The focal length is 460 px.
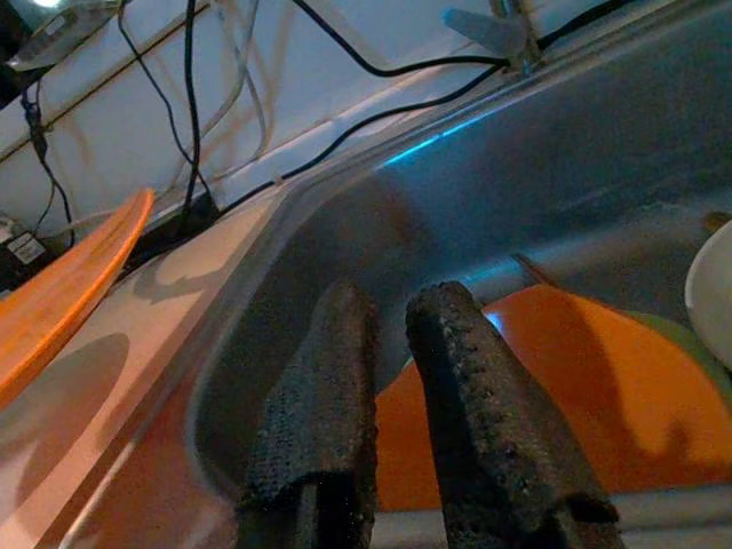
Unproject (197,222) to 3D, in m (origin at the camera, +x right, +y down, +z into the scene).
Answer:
(-0.211, -0.059, 0.564)

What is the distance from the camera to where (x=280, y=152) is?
543mm

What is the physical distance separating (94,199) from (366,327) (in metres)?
0.673

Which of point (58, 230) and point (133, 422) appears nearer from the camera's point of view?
point (133, 422)

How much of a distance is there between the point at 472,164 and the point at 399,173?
6.8cm

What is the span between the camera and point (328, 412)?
6.2 cm

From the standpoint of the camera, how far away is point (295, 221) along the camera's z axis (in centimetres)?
41.9

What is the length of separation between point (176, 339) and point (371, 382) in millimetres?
293

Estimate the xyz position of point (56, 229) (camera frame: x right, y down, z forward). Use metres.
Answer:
(-0.461, -0.060, 0.669)

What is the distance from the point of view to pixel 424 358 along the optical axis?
0.282 ft

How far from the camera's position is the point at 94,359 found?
1.265 ft

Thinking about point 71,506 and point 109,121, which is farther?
point 109,121

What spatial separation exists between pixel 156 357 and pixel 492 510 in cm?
30.9

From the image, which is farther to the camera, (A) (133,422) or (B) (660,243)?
(B) (660,243)

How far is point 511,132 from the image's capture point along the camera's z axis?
396 millimetres

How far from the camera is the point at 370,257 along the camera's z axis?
43.9 centimetres

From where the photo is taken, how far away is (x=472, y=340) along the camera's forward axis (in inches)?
2.91

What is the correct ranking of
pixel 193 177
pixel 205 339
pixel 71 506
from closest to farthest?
pixel 71 506 < pixel 205 339 < pixel 193 177

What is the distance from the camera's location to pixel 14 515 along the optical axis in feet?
0.769

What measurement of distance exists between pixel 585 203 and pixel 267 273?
0.957 ft

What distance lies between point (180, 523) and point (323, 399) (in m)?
0.154

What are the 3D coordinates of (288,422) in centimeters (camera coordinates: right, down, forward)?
(-1.1, 2.1, 6.3)

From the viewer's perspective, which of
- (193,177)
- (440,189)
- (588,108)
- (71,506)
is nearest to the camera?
(71,506)
